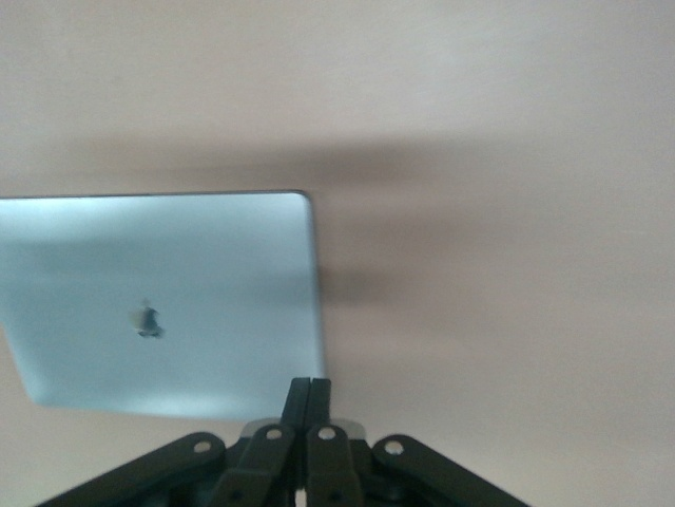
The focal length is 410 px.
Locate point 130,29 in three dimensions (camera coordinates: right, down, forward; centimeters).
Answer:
(-14.8, -15.9, 28.4)

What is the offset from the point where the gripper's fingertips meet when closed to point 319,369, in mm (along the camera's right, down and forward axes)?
(-7, 37, 184)

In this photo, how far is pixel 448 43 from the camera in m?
0.261

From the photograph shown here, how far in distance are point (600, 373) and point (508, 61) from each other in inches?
9.76

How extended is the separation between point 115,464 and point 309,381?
400 millimetres

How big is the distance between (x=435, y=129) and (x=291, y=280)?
0.504 ft

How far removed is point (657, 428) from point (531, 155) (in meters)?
0.253

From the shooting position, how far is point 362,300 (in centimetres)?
32.8

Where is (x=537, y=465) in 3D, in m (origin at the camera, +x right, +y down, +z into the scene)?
(0.176, 0.187, 0.360)

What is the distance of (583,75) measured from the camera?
257 millimetres

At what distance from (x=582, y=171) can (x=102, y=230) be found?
0.365 m

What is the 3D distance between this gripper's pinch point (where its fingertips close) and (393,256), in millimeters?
168

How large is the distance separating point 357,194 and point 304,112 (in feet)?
0.226

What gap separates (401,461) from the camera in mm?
104

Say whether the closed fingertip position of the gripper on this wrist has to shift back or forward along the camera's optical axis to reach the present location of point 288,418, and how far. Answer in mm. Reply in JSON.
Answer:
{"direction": "back", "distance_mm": 35}

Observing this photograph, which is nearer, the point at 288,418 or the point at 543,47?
the point at 288,418

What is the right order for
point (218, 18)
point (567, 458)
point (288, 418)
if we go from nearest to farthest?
1. point (288, 418)
2. point (218, 18)
3. point (567, 458)

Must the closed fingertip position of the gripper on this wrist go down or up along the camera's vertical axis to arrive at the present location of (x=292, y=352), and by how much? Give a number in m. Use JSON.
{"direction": "down", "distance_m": 0.022}

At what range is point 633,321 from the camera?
12.01 inches

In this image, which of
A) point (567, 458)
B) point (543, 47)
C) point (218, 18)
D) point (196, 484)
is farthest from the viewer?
point (567, 458)

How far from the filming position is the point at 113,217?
325mm

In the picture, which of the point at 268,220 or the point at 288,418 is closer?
the point at 288,418

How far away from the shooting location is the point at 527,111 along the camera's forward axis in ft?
0.878

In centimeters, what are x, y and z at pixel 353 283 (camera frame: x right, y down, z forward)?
(1.1, 2.3, 32.5)

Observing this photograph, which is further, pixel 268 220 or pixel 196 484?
pixel 268 220

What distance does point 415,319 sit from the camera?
12.91 inches

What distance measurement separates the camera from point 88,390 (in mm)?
392
